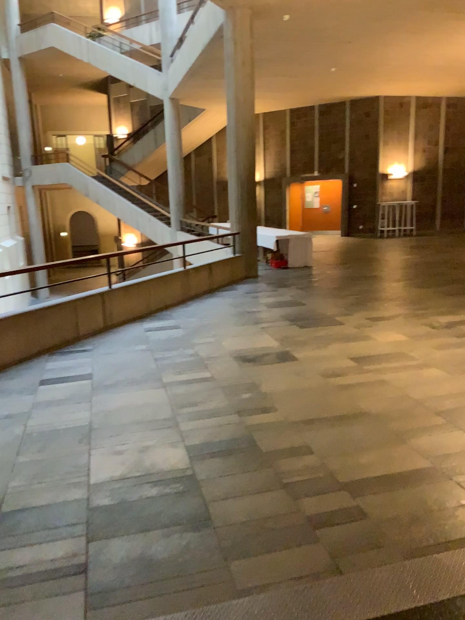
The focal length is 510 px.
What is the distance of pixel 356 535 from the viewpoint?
241 cm

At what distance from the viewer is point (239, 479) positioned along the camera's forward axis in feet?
9.54

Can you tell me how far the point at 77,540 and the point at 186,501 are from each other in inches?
22.6

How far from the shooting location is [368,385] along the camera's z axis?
423 cm

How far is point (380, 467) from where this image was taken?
298cm

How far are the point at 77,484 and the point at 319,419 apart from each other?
1673mm

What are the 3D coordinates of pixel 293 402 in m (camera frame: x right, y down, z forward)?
(0.47, 0.76, 3.94)

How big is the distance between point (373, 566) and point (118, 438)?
1852mm

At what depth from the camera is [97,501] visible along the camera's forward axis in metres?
2.73

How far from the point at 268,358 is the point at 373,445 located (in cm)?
186

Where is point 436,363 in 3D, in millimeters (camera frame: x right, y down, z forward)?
(1859, 547, 4680)

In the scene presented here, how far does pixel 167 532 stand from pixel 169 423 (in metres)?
1.20

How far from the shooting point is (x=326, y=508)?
2.62 m

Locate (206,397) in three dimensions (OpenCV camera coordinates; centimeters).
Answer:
(-20, 75, 410)

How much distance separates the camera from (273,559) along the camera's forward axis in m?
2.27

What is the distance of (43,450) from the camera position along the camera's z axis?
130 inches

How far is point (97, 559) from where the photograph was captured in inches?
90.4
